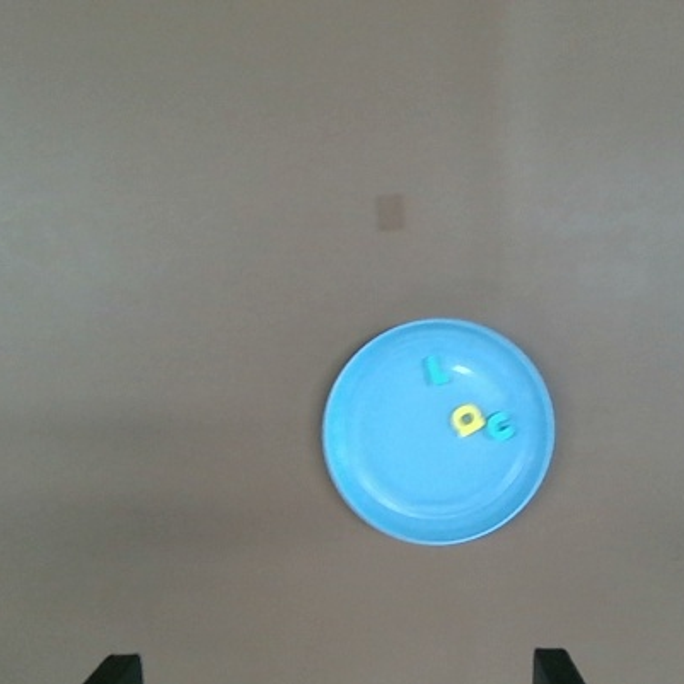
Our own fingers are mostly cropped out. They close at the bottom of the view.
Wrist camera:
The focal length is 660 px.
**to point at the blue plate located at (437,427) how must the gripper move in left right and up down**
5.7 cm to the right; 1.6 cm up

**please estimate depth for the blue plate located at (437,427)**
about 58.7 cm

